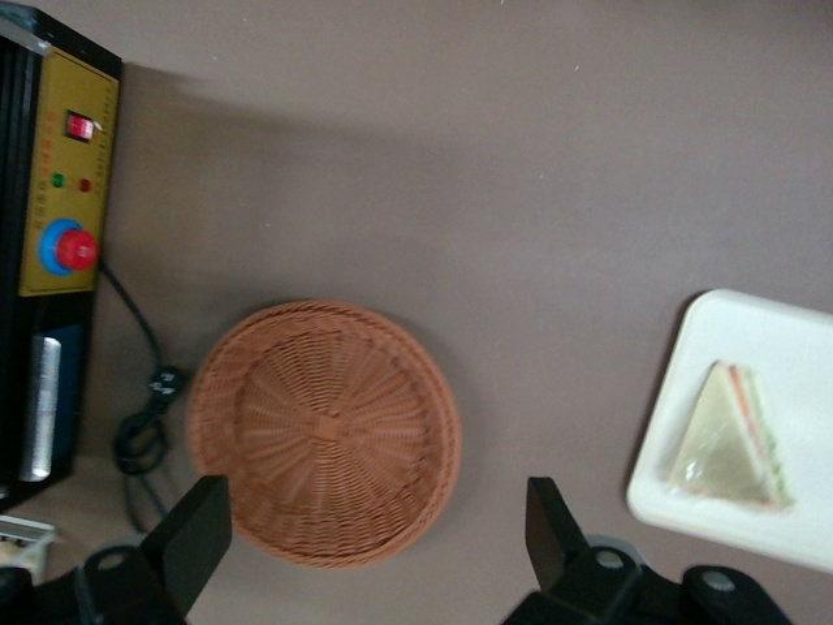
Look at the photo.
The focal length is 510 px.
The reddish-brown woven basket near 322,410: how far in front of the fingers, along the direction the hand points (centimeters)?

38.9

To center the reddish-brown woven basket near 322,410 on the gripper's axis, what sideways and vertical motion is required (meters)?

left by 0.095, down by 0.116

